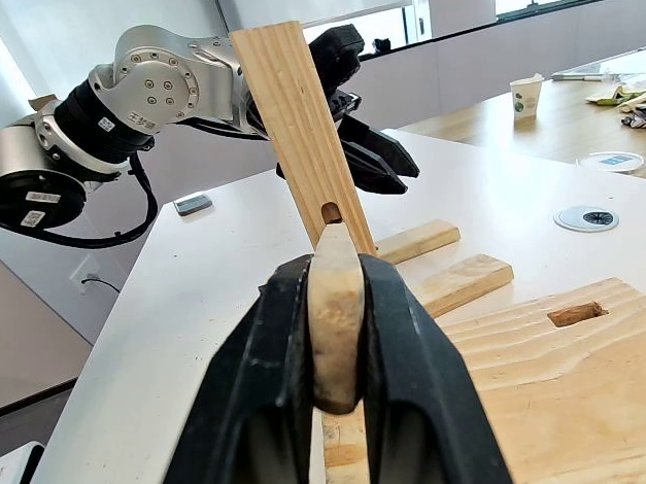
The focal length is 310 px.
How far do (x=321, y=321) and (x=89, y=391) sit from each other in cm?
36.6

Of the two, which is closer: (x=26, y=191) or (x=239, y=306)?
(x=26, y=191)

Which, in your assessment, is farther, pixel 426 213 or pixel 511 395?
pixel 426 213

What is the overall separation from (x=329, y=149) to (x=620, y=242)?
316 millimetres

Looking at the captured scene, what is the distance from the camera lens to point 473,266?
1.012 ft

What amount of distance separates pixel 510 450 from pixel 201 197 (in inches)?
33.05

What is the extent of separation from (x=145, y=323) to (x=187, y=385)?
0.148m

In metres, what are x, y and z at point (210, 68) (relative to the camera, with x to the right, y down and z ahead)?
(-0.088, -0.136, 0.254)

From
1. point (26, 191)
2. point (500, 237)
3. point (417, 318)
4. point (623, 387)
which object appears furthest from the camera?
point (500, 237)

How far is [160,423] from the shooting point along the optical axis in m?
0.259

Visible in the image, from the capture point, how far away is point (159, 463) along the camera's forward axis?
0.227 m

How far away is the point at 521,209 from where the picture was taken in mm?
395

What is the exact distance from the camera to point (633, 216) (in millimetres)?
322

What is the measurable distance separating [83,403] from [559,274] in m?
0.465

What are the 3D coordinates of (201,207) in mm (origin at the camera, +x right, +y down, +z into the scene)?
(-296, -84, 778)

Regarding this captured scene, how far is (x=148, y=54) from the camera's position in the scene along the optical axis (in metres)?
0.244

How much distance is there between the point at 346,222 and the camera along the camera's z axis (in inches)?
7.18

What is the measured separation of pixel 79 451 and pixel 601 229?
52.8 cm

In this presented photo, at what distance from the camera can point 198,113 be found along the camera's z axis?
10.78 inches

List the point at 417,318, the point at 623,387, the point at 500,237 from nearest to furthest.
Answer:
the point at 417,318
the point at 623,387
the point at 500,237

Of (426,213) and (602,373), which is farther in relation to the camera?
(426,213)

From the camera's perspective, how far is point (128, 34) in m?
0.252

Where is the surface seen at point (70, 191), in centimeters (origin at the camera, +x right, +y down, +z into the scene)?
(-22.3, -4.5, 28.6)
